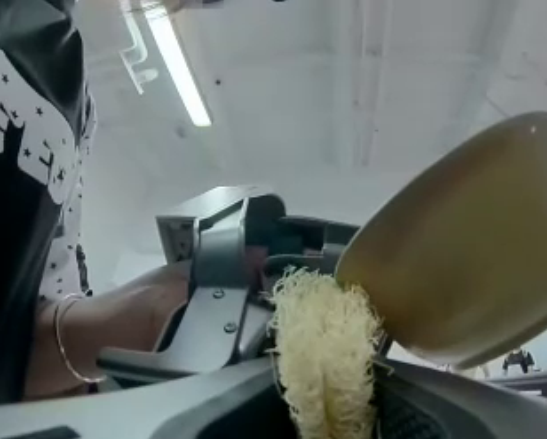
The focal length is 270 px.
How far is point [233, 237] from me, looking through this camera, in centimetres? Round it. 14 centimetres.
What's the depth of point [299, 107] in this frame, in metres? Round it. 2.70 metres.
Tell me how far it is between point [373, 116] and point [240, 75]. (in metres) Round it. 1.38 metres.
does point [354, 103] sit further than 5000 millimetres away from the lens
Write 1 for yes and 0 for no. 0
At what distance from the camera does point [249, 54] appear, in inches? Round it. 90 inches.
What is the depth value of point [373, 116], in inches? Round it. 99 inches.
